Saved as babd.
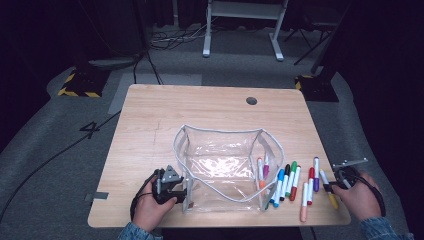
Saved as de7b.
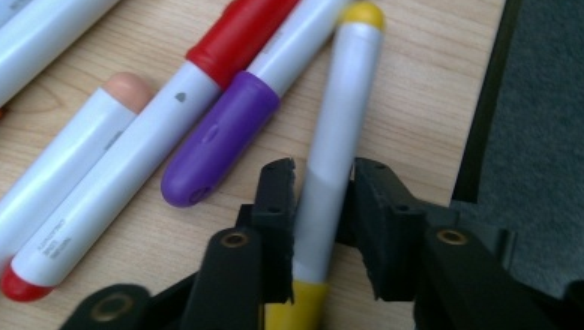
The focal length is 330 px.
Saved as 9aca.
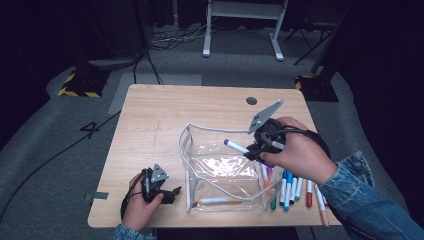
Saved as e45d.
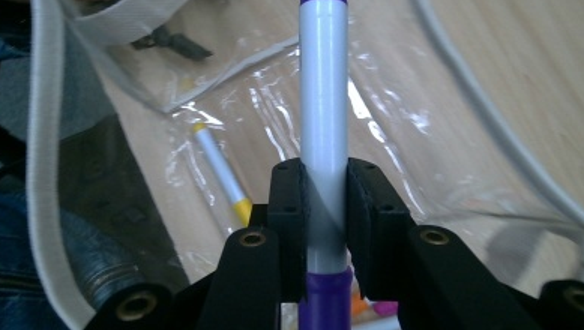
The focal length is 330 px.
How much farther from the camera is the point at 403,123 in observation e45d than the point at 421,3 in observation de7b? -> 8.7 inches
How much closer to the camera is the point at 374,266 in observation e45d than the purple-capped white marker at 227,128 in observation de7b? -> 1.0 inches
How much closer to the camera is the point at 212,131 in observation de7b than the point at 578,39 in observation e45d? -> 10.3 inches
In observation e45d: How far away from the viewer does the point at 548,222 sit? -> 13.1 inches
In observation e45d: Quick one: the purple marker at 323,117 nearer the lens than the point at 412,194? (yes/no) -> yes
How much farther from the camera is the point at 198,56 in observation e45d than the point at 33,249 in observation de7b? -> 9.4 inches
